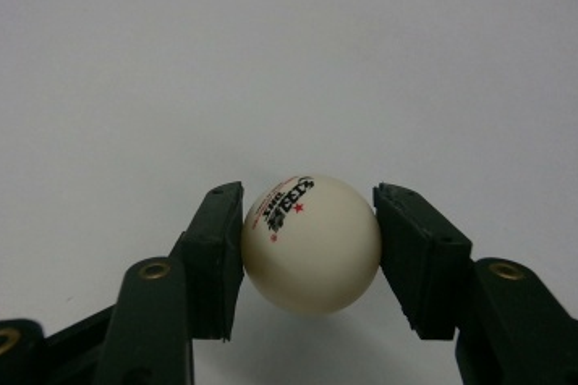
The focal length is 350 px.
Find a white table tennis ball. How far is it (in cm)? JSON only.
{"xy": [311, 243], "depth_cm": 8.1}
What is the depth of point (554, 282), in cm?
15.2
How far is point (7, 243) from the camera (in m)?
0.14
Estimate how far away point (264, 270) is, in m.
0.09
